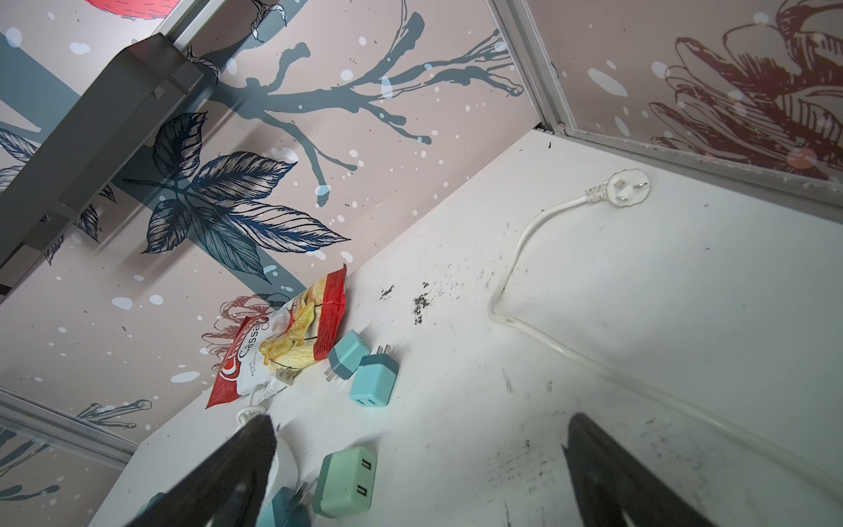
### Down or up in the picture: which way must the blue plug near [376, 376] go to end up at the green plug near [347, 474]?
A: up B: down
B: down

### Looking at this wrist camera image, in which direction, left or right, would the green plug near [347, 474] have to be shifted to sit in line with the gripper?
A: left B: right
B: right

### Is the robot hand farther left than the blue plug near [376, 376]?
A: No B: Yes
A: No

